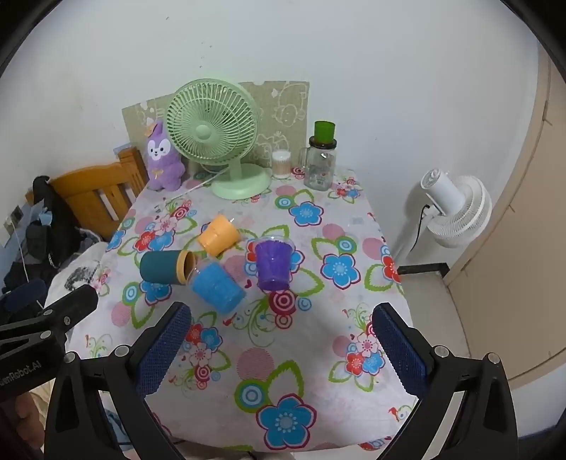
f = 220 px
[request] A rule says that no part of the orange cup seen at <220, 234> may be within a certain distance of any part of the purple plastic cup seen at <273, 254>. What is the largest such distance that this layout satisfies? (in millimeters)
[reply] 63
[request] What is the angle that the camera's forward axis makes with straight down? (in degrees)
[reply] 45
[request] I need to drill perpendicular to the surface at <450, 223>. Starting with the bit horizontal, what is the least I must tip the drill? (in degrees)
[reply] 29
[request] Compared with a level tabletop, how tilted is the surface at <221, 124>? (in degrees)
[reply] 87
